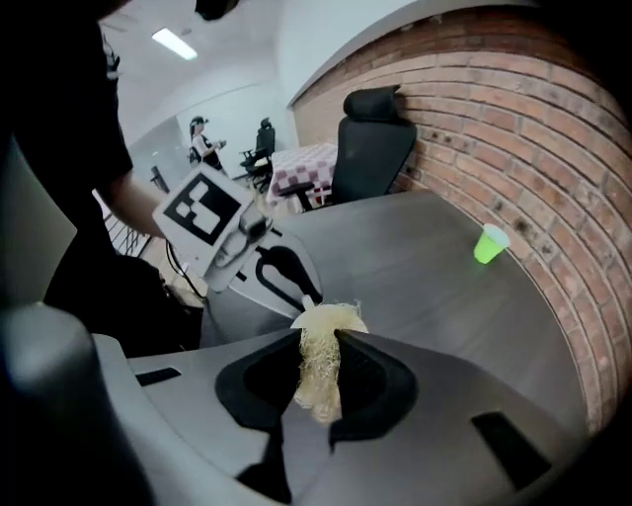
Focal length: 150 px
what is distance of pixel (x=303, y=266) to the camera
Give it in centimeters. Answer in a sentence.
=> Its depth is about 19.2 centimeters.
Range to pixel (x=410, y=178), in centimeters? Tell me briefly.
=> 64.1 centimeters.
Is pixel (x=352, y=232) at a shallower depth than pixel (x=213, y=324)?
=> No
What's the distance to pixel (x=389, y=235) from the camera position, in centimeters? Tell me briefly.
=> Close to 37.1 centimeters.
